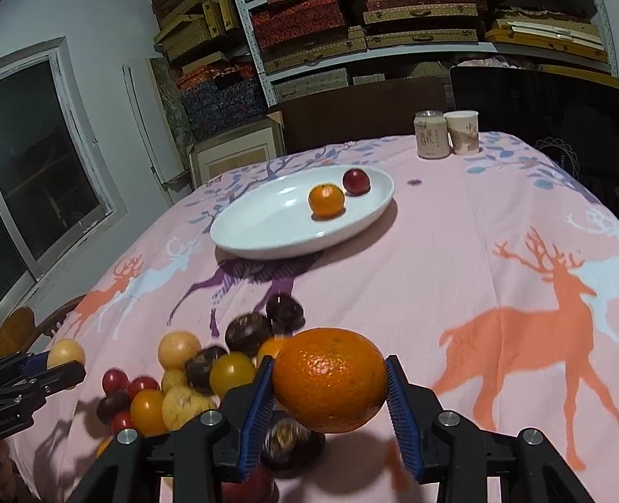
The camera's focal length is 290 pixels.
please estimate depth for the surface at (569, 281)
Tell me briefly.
Estimated at 184 millimetres.

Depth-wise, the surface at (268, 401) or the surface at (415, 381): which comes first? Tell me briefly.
The surface at (268, 401), it seems.

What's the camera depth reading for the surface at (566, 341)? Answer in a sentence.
The surface at (566, 341) sits about 142 millimetres away.

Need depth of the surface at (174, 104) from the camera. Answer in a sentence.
The camera is 1564 millimetres from the surface at (174, 104).

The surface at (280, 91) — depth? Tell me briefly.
1415 millimetres from the camera.

